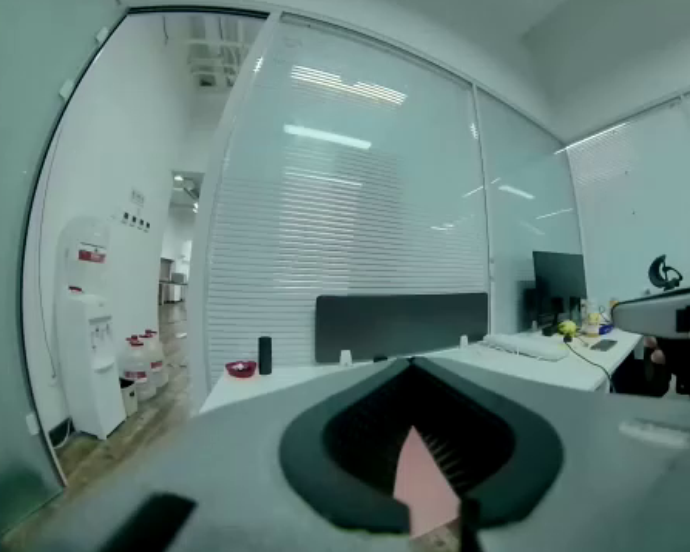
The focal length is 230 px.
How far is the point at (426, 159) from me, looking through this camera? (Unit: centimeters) about 96.4 centimeters
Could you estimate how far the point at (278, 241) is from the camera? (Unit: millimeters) about 826 millimeters
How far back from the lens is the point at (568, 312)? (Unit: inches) about 38.6 inches
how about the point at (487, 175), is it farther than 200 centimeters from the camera no
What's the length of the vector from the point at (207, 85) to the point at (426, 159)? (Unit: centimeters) about 321.5 centimeters
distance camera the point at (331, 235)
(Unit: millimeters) about 867 millimeters
